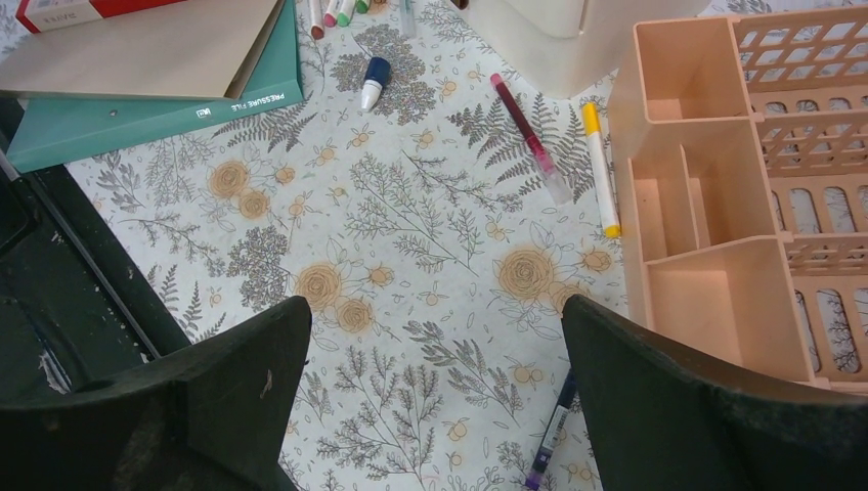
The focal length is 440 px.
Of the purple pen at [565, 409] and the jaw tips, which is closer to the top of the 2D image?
The jaw tips.
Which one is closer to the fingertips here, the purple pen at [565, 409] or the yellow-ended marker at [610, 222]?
The purple pen.
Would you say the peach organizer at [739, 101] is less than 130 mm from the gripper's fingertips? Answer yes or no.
No.
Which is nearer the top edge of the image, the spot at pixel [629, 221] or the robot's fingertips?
The spot at pixel [629, 221].
